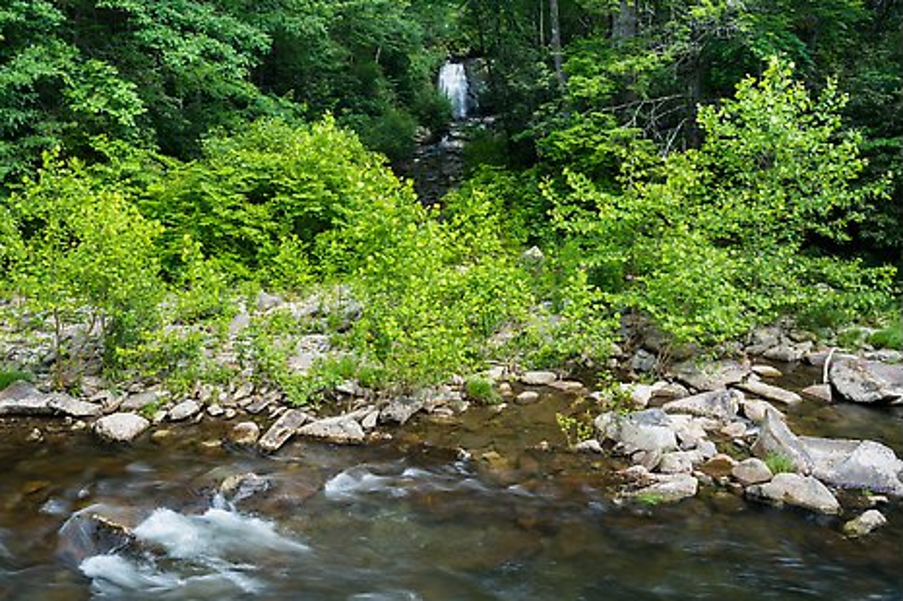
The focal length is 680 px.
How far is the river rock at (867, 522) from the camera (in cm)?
609.8
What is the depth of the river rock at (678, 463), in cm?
718.4
